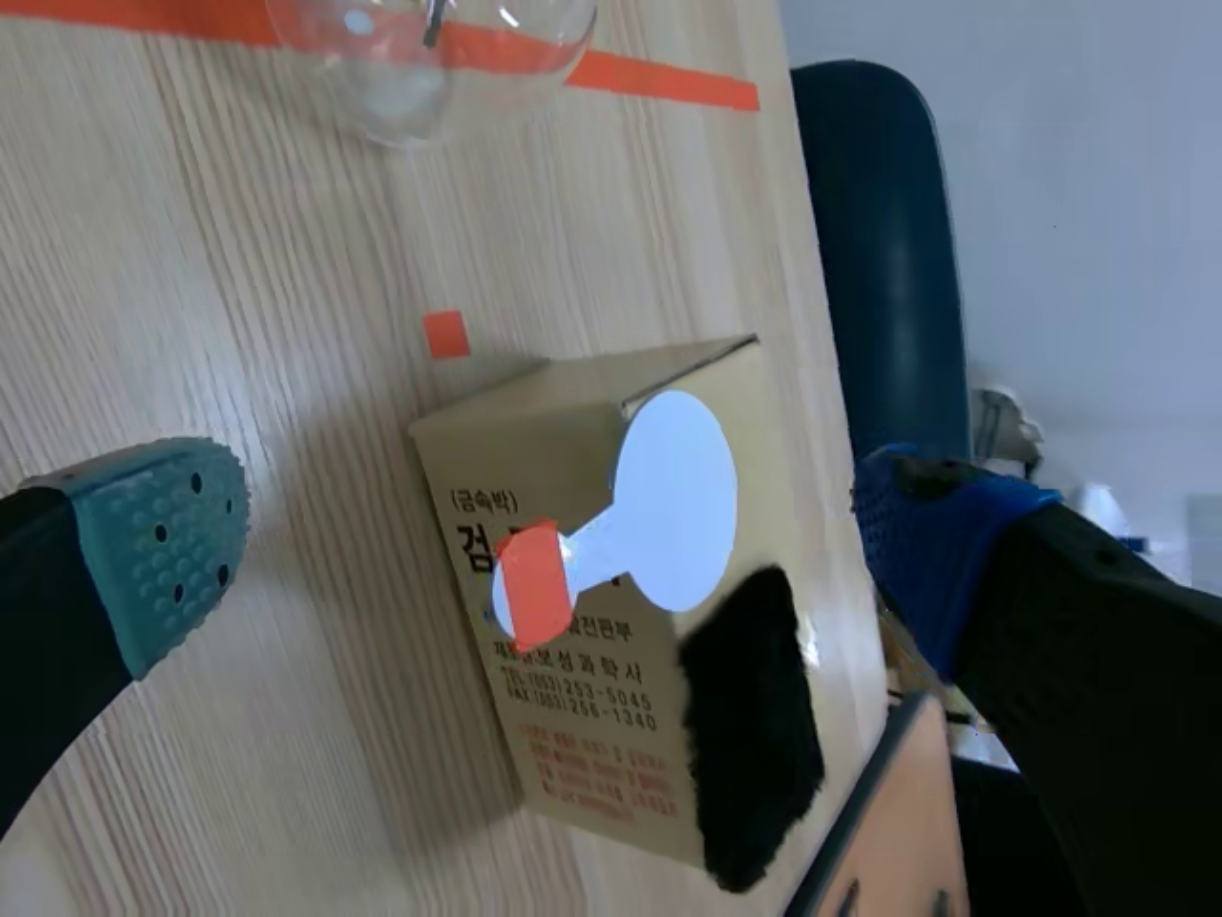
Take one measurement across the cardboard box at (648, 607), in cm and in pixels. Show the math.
Actual size: about 13.3 cm
Opposite edges: (482, 659), (801, 561)
Size in the image = sqrt((801 - 482)^2 + (659 - 561)^2) = 334 px
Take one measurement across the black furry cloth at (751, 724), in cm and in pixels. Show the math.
Actual size: about 10.0 cm
Opposite edges: (733, 594), (770, 862)
Size in the image = sqrt((770 - 733)^2 + (862 - 594)^2) = 271 px
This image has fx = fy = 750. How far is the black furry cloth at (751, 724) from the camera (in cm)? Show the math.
Distance from the camera = focal length * actual size / size in the image = 750 * 10.0 / 271 = 27.7 cm
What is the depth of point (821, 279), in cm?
58.7
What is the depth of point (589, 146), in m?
0.371
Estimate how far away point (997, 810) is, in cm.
90.1
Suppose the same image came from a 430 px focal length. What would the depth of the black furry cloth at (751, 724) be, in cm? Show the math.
Distance from the camera = focal length * actual size / size in the image = 430 * 10.0 / 271 = 15.9 cm
